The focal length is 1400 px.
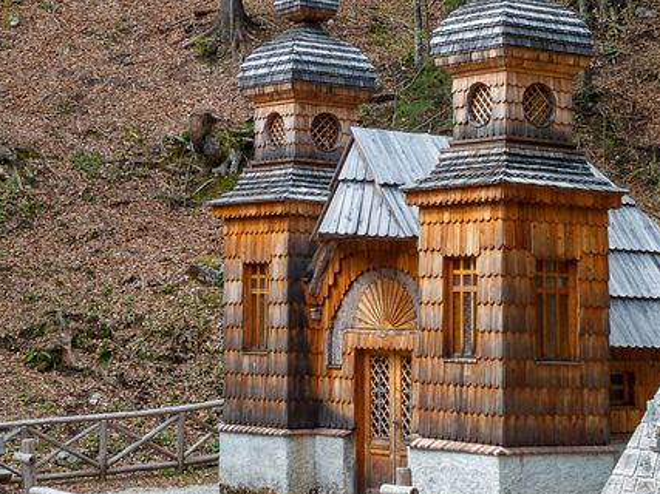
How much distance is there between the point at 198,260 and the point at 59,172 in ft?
13.7

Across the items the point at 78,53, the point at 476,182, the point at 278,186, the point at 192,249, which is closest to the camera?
the point at 476,182

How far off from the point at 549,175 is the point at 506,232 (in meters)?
0.96

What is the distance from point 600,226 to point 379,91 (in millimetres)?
14923

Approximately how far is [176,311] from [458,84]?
31.9 feet

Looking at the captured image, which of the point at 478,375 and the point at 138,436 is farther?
the point at 138,436

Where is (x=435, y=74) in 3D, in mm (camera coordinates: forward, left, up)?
(27599, -2084, 3419)

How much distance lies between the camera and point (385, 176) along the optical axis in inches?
721

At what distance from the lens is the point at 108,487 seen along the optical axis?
20767 mm

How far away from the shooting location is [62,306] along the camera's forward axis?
25086mm

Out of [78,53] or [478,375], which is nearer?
[478,375]

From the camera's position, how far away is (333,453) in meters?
18.8

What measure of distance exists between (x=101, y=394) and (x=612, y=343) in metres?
9.71

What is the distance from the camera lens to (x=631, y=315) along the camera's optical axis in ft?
57.2

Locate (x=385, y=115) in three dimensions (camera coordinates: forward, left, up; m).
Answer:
(30.04, -1.20, 2.84)

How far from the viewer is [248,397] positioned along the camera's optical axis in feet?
64.4

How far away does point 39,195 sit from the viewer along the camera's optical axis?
27999mm

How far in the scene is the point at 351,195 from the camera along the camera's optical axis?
59.9ft

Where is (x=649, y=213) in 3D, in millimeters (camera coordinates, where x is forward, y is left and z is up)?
(25995, -6040, 625)

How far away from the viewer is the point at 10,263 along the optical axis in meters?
26.1

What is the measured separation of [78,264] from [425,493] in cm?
1156

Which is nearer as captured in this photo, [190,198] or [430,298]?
[430,298]

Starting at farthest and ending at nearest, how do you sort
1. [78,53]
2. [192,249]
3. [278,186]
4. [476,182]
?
[78,53] > [192,249] > [278,186] > [476,182]
